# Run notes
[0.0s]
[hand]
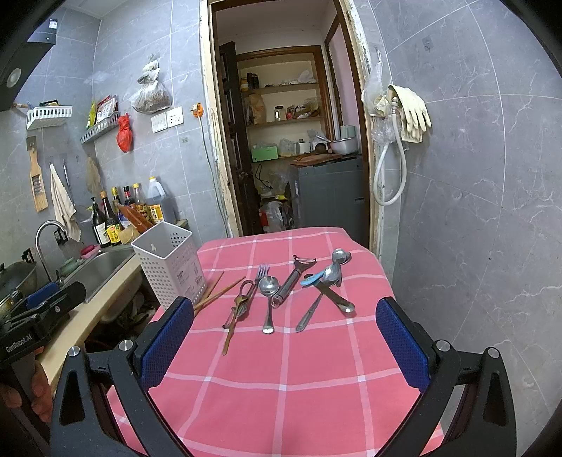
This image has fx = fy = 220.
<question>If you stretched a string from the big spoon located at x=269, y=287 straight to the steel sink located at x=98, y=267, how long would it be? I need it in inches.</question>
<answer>35 in</answer>
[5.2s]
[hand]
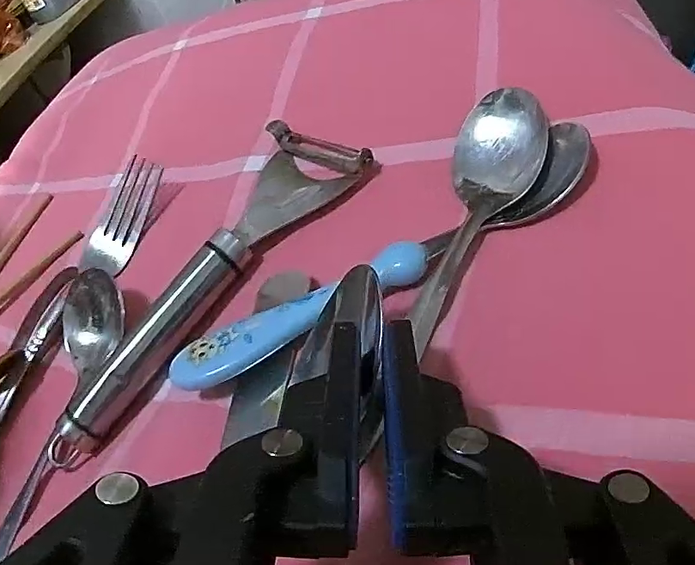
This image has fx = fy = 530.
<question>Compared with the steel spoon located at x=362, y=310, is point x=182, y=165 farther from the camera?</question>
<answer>Yes</answer>
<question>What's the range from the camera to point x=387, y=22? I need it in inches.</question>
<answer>9 in</answer>
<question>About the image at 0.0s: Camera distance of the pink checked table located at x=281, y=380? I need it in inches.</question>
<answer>10 in</answer>
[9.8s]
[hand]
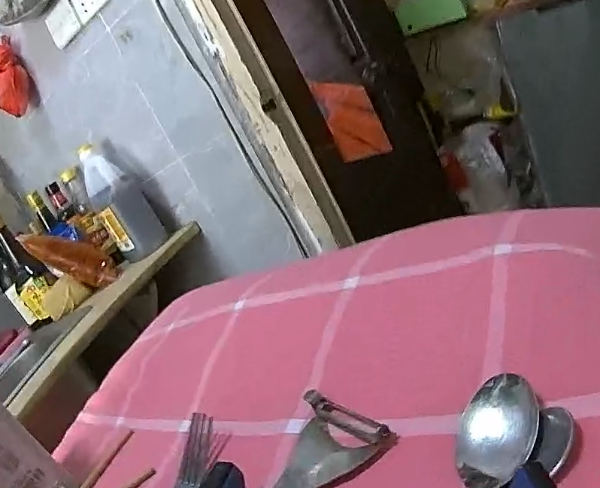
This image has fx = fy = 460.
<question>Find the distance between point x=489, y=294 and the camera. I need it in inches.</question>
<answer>9 in</answer>
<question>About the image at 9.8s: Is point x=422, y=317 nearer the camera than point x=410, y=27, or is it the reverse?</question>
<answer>Point x=422, y=317</answer>
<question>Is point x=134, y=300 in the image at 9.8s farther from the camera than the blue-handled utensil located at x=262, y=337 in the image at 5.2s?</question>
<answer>Yes</answer>
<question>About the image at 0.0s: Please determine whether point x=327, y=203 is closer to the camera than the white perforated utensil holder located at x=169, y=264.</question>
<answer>No</answer>
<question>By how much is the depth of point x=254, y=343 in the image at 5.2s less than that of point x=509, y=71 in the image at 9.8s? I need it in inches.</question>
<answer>27 in</answer>
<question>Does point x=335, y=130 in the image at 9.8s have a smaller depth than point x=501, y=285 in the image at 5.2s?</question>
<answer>No</answer>
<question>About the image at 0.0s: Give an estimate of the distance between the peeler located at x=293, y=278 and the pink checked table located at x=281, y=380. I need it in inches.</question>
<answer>9 in</answer>
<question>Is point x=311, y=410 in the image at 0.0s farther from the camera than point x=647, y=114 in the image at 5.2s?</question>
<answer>Yes</answer>
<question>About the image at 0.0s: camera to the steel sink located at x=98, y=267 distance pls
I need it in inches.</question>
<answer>29 in</answer>
